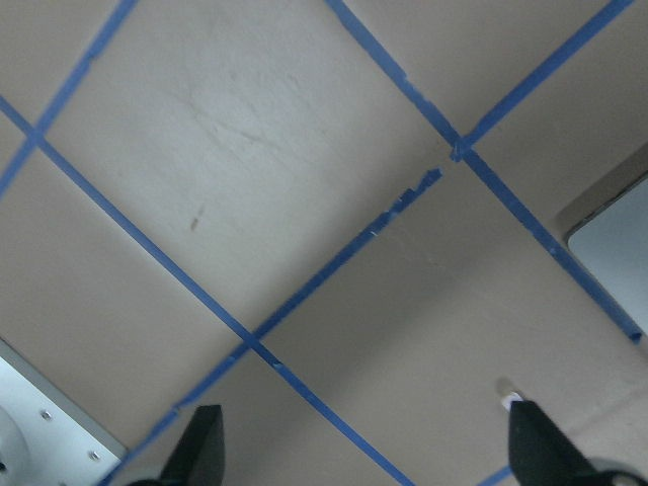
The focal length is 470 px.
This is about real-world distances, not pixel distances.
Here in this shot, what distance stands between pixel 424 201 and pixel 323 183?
8.1 cm

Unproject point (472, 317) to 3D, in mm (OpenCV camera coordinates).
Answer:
(119, 65, 404)

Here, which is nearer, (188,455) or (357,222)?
(188,455)

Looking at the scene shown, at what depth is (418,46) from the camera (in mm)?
336

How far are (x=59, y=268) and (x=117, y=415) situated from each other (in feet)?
0.542

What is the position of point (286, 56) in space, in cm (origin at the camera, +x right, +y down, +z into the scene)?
(-3.4, -13.6, 34.8)

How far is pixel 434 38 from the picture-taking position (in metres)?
0.333

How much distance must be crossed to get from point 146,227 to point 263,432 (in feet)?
0.757

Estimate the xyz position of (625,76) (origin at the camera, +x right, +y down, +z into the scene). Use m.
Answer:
(0.203, -0.115, 0.327)

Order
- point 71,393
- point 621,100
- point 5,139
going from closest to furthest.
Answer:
point 621,100
point 5,139
point 71,393

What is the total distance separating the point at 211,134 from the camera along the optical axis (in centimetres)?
37.3

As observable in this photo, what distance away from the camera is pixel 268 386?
0.449 metres

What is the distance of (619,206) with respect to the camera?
0.351m

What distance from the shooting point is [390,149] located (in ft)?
1.191

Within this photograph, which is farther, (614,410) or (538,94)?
(614,410)

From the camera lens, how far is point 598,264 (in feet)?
1.204

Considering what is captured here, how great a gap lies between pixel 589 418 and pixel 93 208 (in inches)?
18.63

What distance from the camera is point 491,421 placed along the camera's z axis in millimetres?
435

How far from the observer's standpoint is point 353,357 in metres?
0.432

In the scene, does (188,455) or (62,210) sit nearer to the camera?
(188,455)

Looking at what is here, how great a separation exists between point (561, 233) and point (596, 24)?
0.488 feet

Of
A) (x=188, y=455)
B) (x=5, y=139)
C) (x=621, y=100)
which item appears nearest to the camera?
(x=188, y=455)

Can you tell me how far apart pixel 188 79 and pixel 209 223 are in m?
0.115
